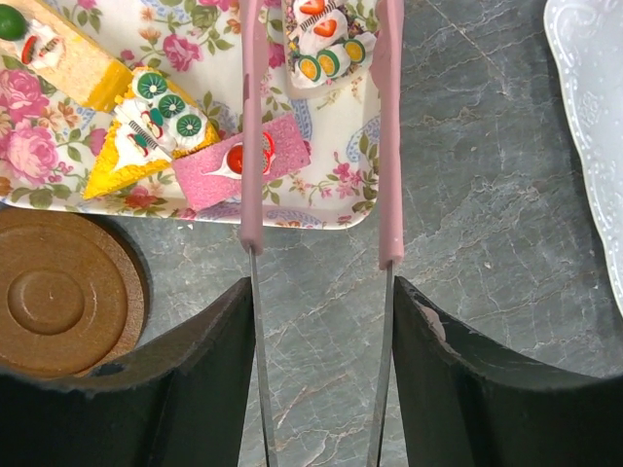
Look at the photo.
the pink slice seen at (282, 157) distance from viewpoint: 21 centimetres
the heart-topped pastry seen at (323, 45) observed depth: 20 centimetres
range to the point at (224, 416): 10 centimetres
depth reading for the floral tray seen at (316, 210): 25 centimetres
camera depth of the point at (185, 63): 23 centimetres
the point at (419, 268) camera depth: 26 centimetres
